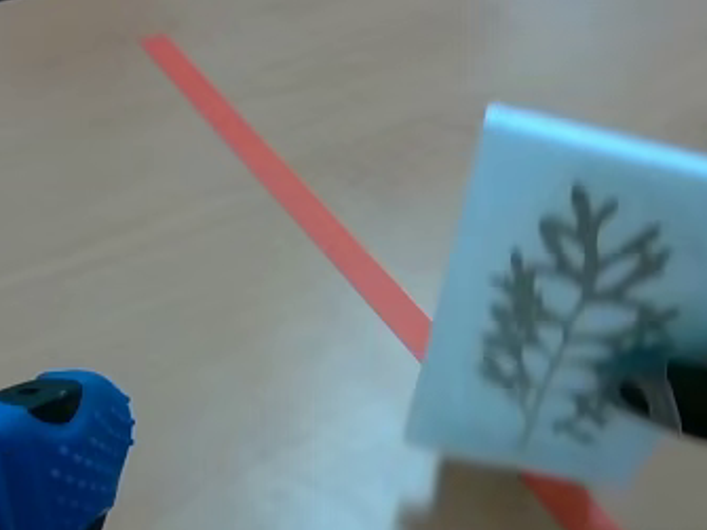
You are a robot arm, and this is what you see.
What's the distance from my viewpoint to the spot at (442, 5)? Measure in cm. 58.1
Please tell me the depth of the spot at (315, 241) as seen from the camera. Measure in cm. 42.9
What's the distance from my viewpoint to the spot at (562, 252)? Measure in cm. 24.6
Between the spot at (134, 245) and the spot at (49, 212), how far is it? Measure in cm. 5.3
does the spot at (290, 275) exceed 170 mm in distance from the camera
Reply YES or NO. YES.
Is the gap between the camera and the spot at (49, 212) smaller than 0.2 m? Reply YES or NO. NO.
